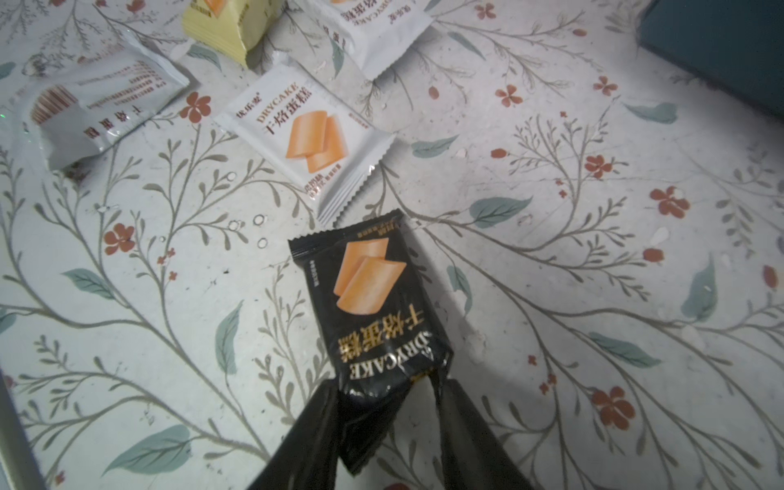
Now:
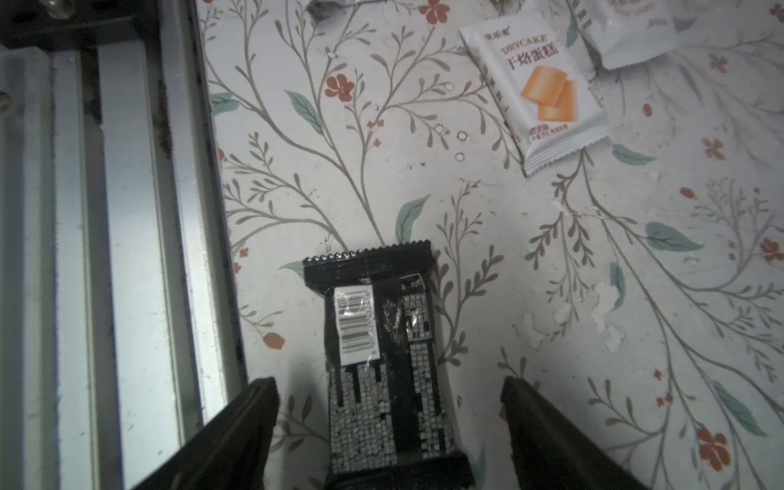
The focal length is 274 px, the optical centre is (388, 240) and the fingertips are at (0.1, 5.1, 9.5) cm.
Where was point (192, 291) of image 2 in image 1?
out of view
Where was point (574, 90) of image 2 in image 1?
[336, 124]
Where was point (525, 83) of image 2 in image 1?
[287, 142]
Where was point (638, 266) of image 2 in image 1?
[475, 256]
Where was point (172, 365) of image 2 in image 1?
out of view
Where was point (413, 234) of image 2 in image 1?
[236, 353]
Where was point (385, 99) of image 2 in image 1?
[170, 225]
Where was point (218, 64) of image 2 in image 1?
out of view
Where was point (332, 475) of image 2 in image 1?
out of view
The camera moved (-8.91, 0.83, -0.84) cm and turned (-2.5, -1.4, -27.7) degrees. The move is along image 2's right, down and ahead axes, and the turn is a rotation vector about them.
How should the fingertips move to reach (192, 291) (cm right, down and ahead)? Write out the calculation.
Same point in image 1: out of view, so can't triangulate
Estimated depth: about 11.9 cm
Right of the camera = (x - centre x) * depth / focal length = (192 - 388) * 11.9 / 274 = -8.5 cm
Down from the camera = (y - centre y) * depth / focal length = (291 - 240) * 11.9 / 274 = 2.2 cm
Offset = (right, down, depth) - fingertips = (-8.5, 2.2, 11.9) - (0.1, 5.1, 9.5) = (-8.6, -2.9, 2.4) cm
Between the fingers? no
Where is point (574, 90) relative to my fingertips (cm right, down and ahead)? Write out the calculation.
Same point in image 1: (336, 124)
Lens distortion: small
Corrected for the turn = (336, 124) rotated by (2.5, 1.4, 27.7) degrees = (405, 101)
Disparity in x = 405 - 574 = -169 px
Pixels from centre = 405 - 388 = 17 px
Depth = (focal length * move right - pixels from centre * move ahead) / disparity = (274 * (-8.91) - 17 * (-0.84)) / (-169) = (-2441.34 - (-14.28)) / (-169) = -2427.06 / (-169) = 14.4 cm
Right of the camera: about 9.8 cm
Down from the camera: about -7.4 cm
Offset = (right, down, depth) - fingertips = (9.8, -7.4, 14.4) - (0.1, 5.1, 9.5) = (9.7, -12.5, 4.9) cm
Between the fingers? no
